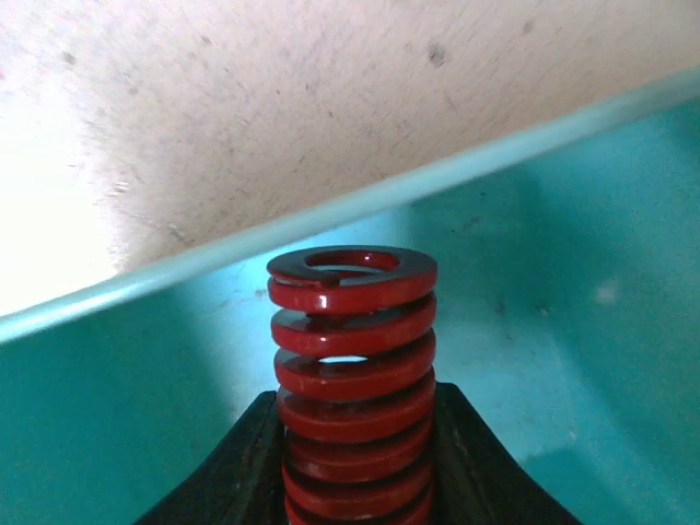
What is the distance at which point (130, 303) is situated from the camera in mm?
119

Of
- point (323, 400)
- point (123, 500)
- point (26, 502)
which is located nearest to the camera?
point (323, 400)

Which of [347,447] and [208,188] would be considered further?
[208,188]

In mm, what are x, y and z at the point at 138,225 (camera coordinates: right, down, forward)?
(-57, -9, 115)

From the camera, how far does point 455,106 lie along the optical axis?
111 mm

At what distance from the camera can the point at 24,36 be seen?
0.342 ft

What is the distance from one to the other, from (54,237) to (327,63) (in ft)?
0.286

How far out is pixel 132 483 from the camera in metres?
0.118

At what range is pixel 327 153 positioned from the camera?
0.369 feet

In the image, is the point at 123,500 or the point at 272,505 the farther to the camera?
the point at 123,500

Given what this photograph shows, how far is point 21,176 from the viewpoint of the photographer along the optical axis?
0.111 metres

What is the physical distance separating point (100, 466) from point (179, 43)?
112 mm

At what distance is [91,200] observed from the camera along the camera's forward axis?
0.113 m

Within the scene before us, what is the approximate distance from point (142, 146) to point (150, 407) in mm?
75

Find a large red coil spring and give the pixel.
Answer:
(350,361)

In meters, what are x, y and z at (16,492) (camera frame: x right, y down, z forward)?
(-0.072, 0.051, 0.092)

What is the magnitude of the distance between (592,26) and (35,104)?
144 mm

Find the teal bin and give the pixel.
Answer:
[569, 273]

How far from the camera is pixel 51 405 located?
0.105 metres
